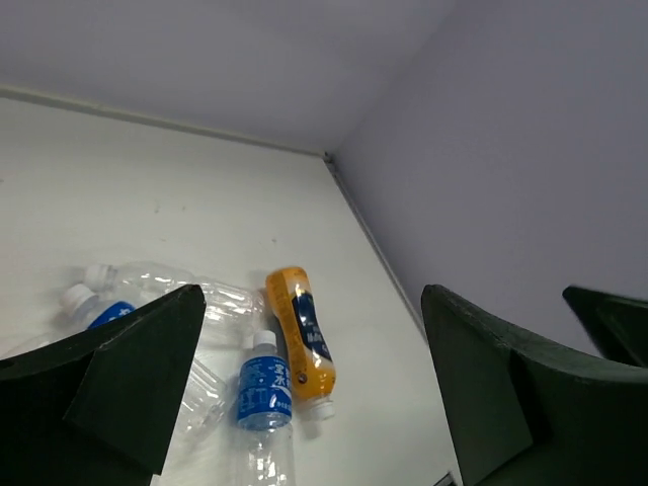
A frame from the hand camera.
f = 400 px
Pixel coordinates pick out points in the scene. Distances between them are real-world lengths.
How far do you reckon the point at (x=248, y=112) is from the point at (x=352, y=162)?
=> 12.0 inches.
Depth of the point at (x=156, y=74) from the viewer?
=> 25.8 inches.
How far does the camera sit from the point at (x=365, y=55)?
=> 31.9 inches.
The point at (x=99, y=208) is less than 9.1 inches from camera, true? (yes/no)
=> No.
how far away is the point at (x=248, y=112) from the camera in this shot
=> 31.9 inches.
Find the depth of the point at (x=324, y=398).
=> 20.5 inches.
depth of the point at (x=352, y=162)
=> 39.5 inches.
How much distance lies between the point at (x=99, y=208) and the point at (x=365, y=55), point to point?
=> 23.1 inches.
